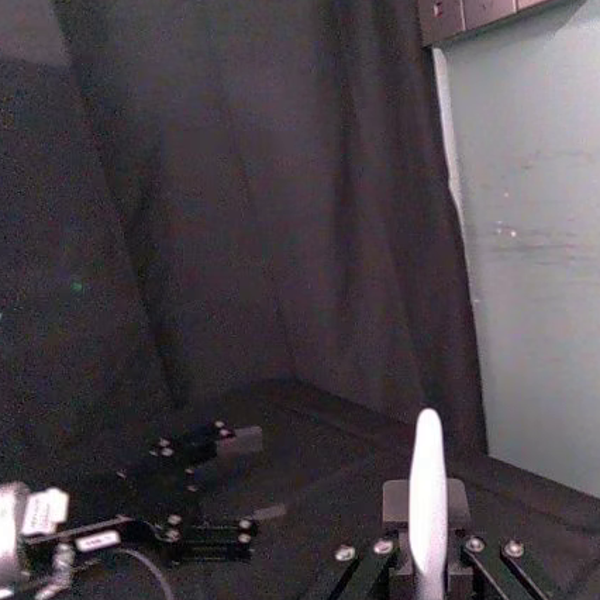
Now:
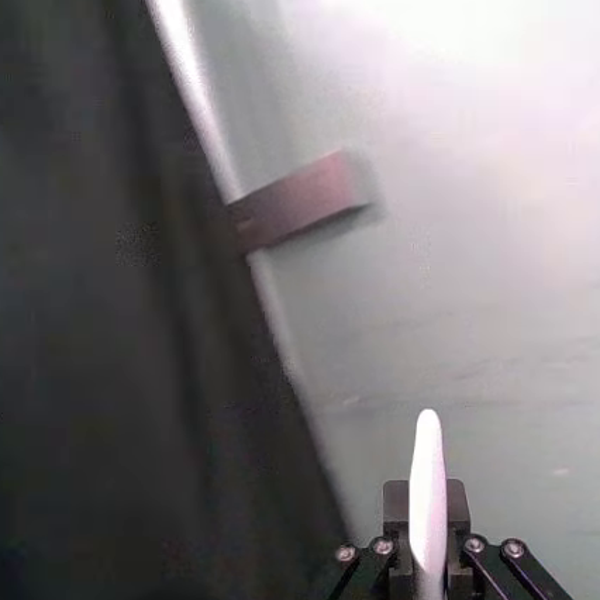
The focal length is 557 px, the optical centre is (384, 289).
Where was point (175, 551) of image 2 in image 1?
[309, 342]
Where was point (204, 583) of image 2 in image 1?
[331, 378]
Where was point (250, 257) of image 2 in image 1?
[434, 51]
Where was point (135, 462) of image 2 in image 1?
[285, 248]
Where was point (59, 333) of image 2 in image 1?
[230, 99]
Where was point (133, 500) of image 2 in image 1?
[277, 284]
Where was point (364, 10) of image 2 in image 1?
out of view
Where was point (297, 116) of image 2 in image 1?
out of view
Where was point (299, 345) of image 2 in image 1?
[466, 164]
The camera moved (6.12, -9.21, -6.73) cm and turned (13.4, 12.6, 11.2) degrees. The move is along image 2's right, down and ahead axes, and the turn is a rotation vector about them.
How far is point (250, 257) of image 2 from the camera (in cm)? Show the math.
In image 1: (434, 51)
Lens distortion: small
Without the rotation = (434, 51) rotated by (-13.4, -12.6, -11.2) degrees = (279, 198)
Disparity in y = 198 - 257 = -59 px
Pixels from centre = 198 - 289 = -91 px
Depth = (focal length × move down - pixels from centre × move ahead) / disparity = (557 × (-9.21) - (-91) × (-6.73)) / (-59) = (-5129.97 - 612.43) / (-59) = -5742.4 / (-59) = 97.3 cm
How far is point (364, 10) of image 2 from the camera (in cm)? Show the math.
In image 1: out of view, so can't triangulate
Depth by eye ≈ 77.1 cm
